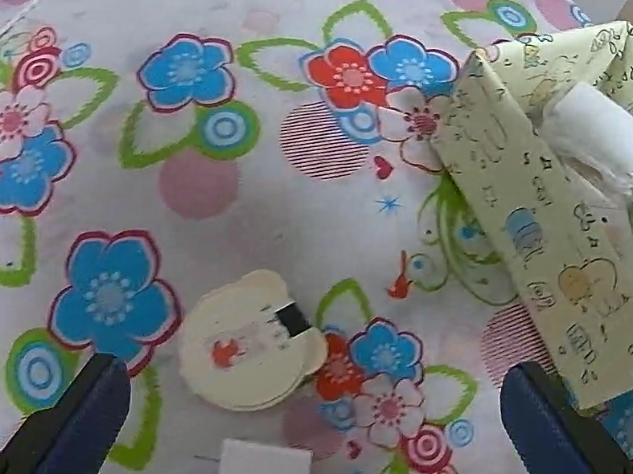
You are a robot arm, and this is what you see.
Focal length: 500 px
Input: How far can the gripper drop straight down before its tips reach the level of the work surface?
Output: Approx. 14.7 centimetres
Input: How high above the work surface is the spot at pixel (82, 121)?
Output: Approx. 0.0 centimetres
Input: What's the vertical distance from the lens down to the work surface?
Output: Approx. 28.0 centimetres
